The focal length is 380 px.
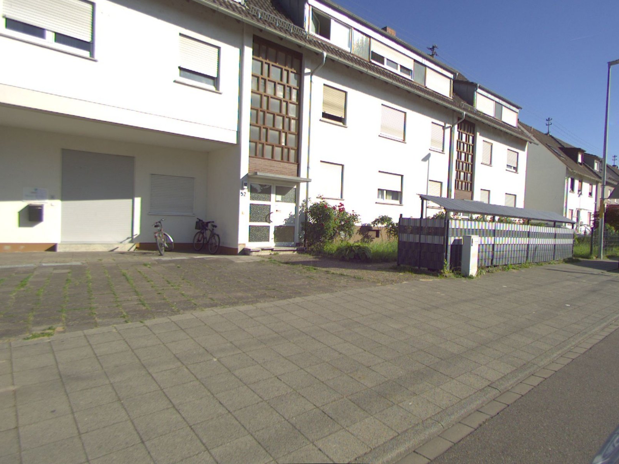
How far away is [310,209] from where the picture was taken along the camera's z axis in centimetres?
1302

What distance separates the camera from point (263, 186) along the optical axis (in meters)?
12.6

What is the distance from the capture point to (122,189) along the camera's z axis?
12.5m

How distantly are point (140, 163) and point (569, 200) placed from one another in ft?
108

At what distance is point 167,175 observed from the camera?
13.2 meters

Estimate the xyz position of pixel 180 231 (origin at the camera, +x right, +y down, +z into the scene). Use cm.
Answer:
(-445, -1, 1348)

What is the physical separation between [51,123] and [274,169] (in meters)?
6.21

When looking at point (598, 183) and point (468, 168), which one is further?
point (598, 183)

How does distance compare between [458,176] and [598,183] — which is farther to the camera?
[598,183]

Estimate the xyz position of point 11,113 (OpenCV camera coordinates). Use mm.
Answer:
(-7165, -2745, 9595)

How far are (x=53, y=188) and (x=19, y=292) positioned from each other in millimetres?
6651

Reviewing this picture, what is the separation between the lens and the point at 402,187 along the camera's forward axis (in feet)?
56.6

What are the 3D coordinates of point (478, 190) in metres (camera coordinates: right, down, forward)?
(9.52, -2.25, 21.17)

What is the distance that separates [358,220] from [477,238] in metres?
5.13

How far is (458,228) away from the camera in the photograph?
9.40m

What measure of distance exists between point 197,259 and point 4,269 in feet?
12.9

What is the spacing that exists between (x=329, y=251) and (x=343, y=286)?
5373 millimetres

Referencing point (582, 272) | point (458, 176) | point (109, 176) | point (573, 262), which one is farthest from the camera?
point (458, 176)

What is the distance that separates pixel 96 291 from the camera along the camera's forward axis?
616cm

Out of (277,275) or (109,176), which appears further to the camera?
(109,176)

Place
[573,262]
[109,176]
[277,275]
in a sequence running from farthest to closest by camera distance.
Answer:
[573,262], [109,176], [277,275]

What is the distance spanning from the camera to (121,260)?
9.94 metres

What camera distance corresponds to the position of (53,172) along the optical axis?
1158 cm
